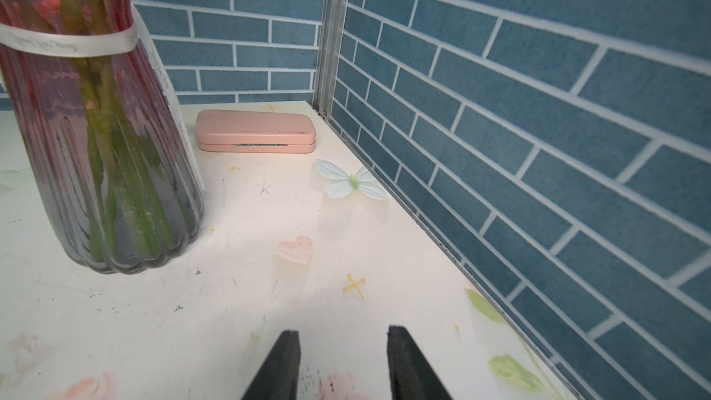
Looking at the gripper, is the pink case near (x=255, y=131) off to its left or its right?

Easy: left.

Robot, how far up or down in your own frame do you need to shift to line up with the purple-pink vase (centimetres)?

I'd say 3.6 cm up.

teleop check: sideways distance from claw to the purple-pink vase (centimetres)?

Best guess: 15.3 cm left.

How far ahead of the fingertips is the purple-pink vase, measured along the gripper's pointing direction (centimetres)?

Roughly 9.3 cm.

